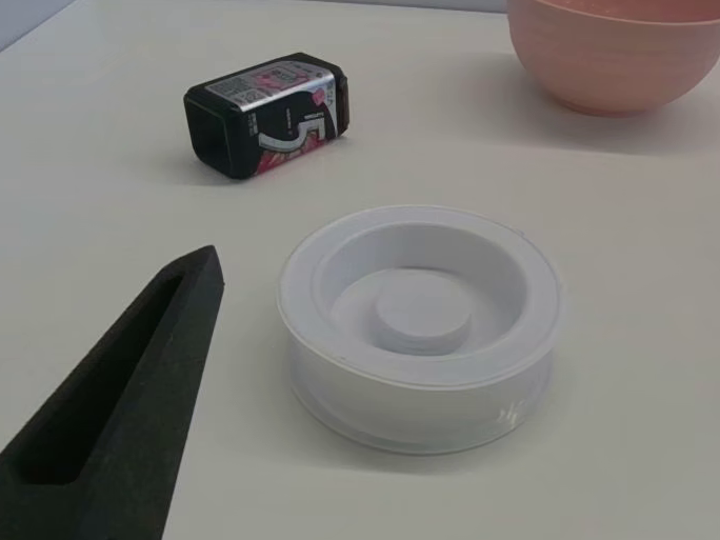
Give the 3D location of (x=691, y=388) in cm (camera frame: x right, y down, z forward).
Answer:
(12.6, 4.5, 24.4)

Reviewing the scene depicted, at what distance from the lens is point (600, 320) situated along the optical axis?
27.7 centimetres

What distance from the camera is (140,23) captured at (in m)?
0.571

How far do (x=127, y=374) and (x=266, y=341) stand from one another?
7.08 inches

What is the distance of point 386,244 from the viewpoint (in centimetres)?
27.9

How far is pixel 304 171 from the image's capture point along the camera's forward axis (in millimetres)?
379

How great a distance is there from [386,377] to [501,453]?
0.050 metres

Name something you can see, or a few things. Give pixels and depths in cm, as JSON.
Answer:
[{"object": "white round dish", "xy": [420, 337], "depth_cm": 24.4}]

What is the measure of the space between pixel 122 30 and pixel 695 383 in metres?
0.496

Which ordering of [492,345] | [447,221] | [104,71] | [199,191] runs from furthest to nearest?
1. [104,71]
2. [199,191]
3. [447,221]
4. [492,345]

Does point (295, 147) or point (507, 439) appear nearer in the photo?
point (507, 439)

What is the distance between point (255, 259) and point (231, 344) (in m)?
0.056

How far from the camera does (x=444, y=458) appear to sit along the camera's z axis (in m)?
0.225

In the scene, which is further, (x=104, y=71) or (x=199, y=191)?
(x=104, y=71)

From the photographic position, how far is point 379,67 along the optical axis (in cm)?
49.7

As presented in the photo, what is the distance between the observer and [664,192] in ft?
1.172

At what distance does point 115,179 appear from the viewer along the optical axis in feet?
1.228

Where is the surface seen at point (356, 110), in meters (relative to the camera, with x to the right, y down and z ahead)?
(-0.001, -0.102, 0.441)
